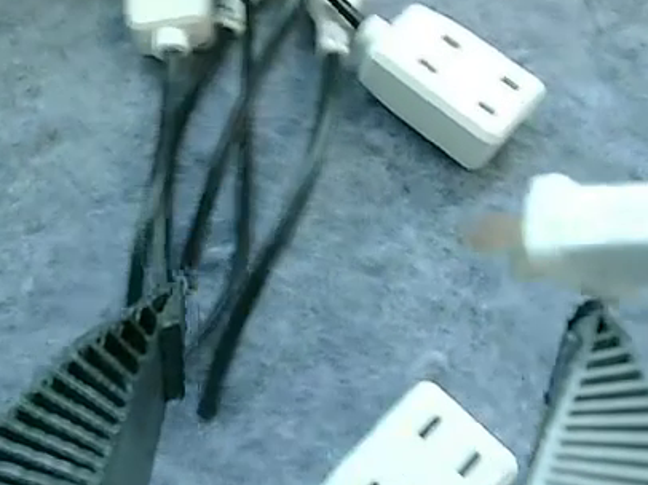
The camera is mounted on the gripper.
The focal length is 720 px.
breadth of the triple block at (450,82) - 1.2 inches.
distance camera to the triple block at (450,82) - 8.1 inches.
range to the held plug at (623,233) - 3.6 inches.
the triple block at (450,82) longest dimension - 2.1 inches.
